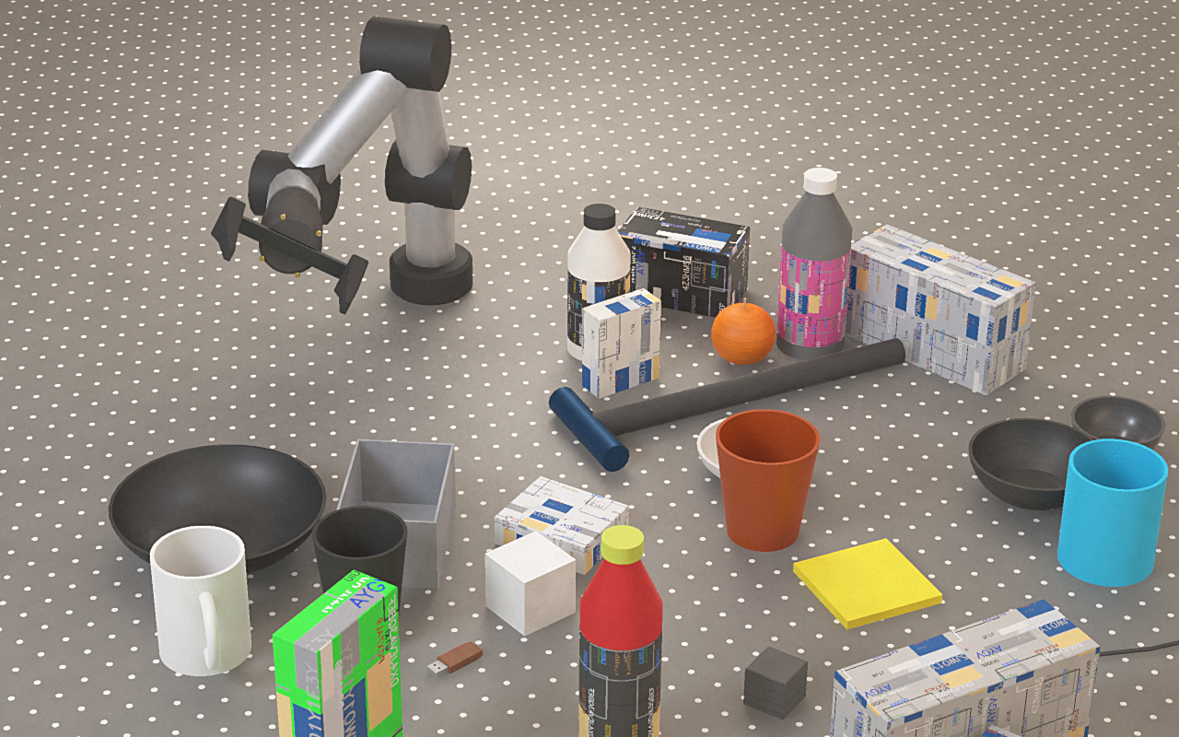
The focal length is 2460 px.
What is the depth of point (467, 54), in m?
2.954
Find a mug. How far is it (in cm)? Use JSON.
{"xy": [201, 600], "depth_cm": 186.0}
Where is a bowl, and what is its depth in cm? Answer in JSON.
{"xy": [221, 497], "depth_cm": 210.6}
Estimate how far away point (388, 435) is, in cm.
221.2
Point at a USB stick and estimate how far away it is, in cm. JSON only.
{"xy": [455, 659], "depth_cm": 191.7}
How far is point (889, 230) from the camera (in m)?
2.360
